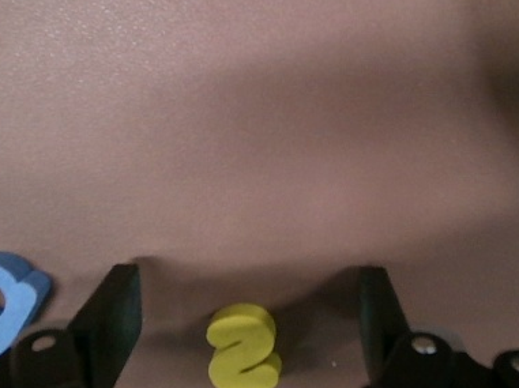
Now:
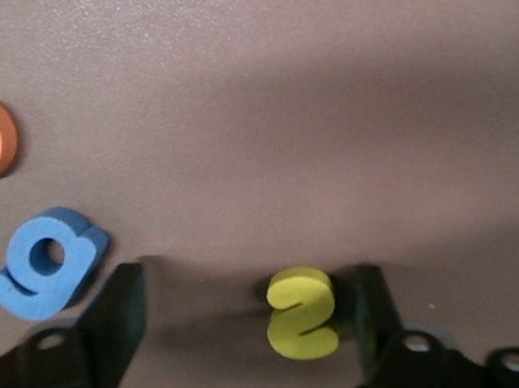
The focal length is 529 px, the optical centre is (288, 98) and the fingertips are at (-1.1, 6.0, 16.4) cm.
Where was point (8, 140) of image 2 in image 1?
out of view
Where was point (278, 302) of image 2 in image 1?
[218, 342]
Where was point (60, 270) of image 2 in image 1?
[1, 316]
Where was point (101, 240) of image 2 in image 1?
[42, 284]
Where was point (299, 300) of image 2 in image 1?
[237, 338]
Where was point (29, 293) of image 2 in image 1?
out of view
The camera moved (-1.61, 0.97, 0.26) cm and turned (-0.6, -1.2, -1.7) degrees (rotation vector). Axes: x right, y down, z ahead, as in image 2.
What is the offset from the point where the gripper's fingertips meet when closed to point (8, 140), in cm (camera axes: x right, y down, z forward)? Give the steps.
Match in image 1: out of view, so can't triangulate
Estimated depth ≈ 15.1 cm
Right of the camera = (x - centre x) · depth / focal length = (8 - 288) · 15.1 / 529 = -8.0 cm
Down from the camera = (y - centre y) · depth / focal length = (140 - 98) · 15.1 / 529 = 1.2 cm
From the fingertips = (right, down, depth) - fingertips = (-8.0, 1.2, 15.1) - (-1.1, 6.0, 16.4) = (-6.9, -4.8, -1.3) cm
Between the fingers? no
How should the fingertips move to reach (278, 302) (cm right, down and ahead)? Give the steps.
Match in image 1: (218, 342)
Lens distortion: small
Without the rotation = (218, 342) rotated by (0.6, 1.2, 1.7) degrees = (222, 333)
Disparity in x = 222 - 278 = -56 px
Pixels from centre = 222 - 288 = -66 px
Depth = (focal length · move right - pixels from centre · move ahead) / disparity = (529 · (-1.61) - (-66) · 0.26) / (-56) = (-851.69 - (-17.16)) / (-56) = -834.53 / (-56) = 14.9 cm
Right of the camera = (x - centre x) · depth / focal length = (278 - 288) · 14.9 / 529 = -0.3 cm
Down from the camera = (y - centre y) · depth / focal length = (302 - 98) · 14.9 / 529 = 5.7 cm
From the fingertips = (right, down, depth) - fingertips = (-0.3, 5.7, 14.9) - (-1.1, 6.0, 16.4) = (0.8, -0.3, -1.5) cm
Between the fingers? yes
